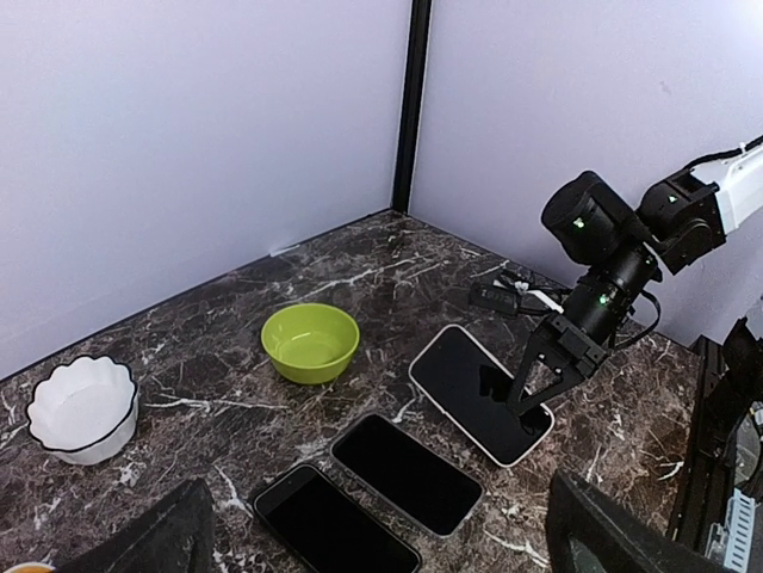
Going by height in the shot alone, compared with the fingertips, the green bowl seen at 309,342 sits higher.
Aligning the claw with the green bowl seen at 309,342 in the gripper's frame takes 0.08 metres left and 0.18 metres down.
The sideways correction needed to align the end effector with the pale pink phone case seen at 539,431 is 0.16 metres right.
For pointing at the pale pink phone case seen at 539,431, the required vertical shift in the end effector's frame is down.
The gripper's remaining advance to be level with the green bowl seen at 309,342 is 0.37 metres.
